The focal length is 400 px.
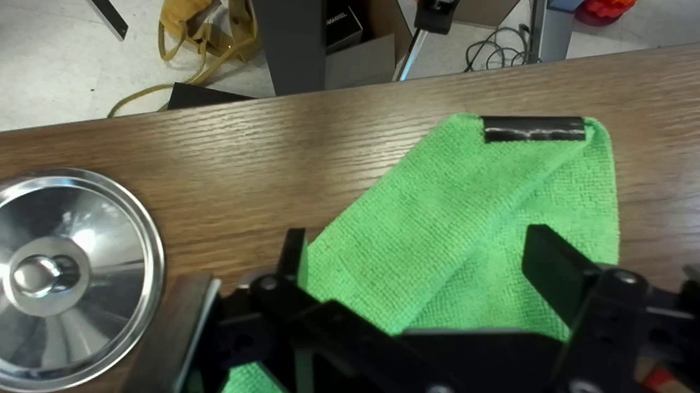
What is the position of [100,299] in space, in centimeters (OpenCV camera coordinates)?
(-11.7, 4.7, 18.8)

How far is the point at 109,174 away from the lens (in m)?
0.20

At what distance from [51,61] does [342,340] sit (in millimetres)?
1136

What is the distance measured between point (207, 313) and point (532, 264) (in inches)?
4.71

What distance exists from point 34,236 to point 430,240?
186 millimetres

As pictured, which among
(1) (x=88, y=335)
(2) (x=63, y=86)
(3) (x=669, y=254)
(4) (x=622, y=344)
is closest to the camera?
(4) (x=622, y=344)

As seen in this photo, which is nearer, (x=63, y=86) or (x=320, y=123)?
(x=320, y=123)

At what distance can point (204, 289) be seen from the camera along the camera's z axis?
4.27 inches

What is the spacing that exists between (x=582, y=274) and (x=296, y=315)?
0.09m

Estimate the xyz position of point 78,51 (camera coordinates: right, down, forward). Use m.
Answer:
(-0.630, -0.340, 0.928)

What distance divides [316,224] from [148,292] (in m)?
0.09

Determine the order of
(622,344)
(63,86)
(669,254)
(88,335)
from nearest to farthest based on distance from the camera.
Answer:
(622,344) → (88,335) → (669,254) → (63,86)

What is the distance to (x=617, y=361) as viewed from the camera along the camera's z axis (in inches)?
3.06

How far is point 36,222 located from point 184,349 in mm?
154

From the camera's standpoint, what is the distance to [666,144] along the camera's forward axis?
21.6 centimetres

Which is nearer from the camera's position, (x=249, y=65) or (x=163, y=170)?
(x=163, y=170)

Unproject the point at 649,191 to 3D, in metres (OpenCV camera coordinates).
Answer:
(0.158, -0.004, 0.212)

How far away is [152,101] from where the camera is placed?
0.92 m

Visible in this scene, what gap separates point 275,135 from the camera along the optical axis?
0.675 ft

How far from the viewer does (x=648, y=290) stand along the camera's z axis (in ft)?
0.37

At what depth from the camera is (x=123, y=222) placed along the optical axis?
0.19 meters

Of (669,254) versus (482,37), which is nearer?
(669,254)

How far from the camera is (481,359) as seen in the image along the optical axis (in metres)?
0.09
